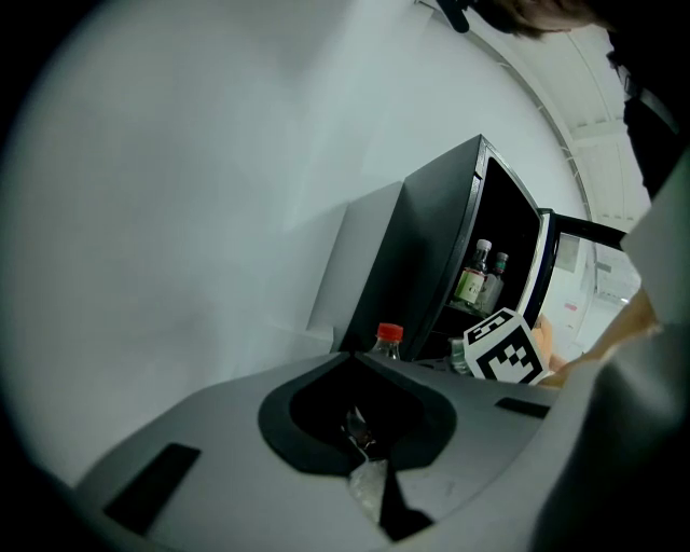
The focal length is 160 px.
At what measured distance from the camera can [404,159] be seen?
0.541 m

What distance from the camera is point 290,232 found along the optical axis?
473 mm

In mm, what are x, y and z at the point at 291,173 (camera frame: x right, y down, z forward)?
(-171, -307, 433)

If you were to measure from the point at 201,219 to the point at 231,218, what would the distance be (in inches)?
4.51

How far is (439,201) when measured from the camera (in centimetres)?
33.0

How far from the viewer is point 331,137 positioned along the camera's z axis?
1.401 ft

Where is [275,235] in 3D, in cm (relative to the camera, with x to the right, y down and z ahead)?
(-22.1, -11.8, 46.6)

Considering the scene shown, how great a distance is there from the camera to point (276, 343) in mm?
527

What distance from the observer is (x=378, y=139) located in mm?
506

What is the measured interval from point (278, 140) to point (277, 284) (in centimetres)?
45.7

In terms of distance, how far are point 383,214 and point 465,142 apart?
354 mm

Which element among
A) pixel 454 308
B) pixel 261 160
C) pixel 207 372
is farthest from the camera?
pixel 207 372

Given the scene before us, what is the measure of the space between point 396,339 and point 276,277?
428mm

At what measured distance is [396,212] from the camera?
549mm

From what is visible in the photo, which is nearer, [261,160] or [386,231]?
[261,160]

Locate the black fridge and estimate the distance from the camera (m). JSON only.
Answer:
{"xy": [427, 258], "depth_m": 0.325}

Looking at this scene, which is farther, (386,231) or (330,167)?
(386,231)

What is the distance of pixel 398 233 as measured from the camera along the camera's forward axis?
1.610 ft
